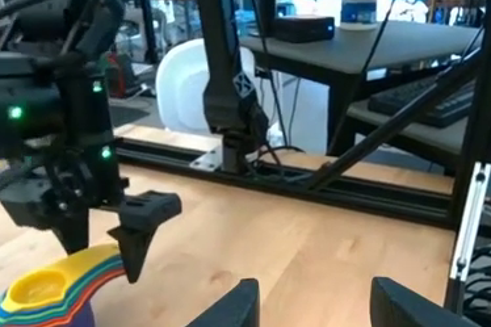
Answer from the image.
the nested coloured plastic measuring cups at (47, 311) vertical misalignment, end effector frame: 0.145 m down
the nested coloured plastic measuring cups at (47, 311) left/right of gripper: left
